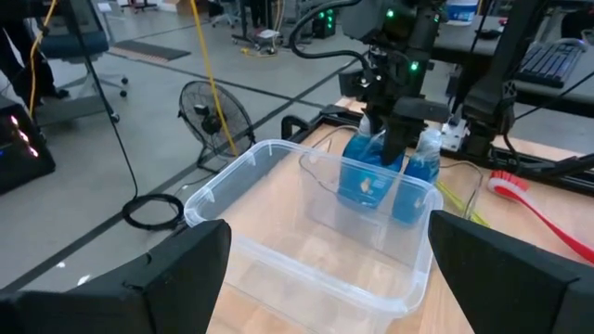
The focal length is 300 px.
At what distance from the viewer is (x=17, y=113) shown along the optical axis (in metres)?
1.932

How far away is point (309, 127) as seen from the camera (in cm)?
74.4

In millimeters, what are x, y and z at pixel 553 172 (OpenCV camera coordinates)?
(496, 4, 580)

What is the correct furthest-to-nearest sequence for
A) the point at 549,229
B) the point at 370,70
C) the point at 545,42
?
1. the point at 545,42
2. the point at 549,229
3. the point at 370,70

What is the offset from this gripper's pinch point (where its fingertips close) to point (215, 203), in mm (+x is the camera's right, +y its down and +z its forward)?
(-111, 21, 252)

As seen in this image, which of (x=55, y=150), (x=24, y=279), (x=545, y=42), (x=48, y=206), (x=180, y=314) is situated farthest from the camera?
(x=55, y=150)

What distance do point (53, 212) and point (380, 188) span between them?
2069 mm

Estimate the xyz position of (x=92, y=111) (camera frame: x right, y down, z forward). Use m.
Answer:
(-1.876, -0.528, 2.699)

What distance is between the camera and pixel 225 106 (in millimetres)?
1779

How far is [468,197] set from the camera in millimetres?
564

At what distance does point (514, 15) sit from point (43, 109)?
3.459 m

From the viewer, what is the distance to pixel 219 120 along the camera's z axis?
1.848 m

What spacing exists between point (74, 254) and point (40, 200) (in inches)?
24.73

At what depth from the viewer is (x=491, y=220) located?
1.692 ft

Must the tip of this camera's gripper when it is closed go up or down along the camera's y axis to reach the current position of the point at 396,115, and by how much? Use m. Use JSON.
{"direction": "up", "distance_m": 0.086}

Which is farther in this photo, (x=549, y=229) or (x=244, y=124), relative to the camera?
(x=244, y=124)

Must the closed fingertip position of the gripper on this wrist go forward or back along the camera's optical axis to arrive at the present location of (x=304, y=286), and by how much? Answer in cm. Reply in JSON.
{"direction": "forward", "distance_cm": 15.8}

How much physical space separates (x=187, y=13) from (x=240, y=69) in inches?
142.29

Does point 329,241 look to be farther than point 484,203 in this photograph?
No

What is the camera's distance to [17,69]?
8.632 ft

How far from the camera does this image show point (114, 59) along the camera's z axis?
4210 mm

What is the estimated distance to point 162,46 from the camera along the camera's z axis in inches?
186.45

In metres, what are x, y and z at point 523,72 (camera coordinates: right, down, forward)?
(0.649, -0.281, 0.860)

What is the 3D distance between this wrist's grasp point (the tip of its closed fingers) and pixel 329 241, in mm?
382

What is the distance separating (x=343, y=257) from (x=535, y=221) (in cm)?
34.9

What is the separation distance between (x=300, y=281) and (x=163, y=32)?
6.242 m

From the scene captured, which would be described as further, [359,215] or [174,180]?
[174,180]
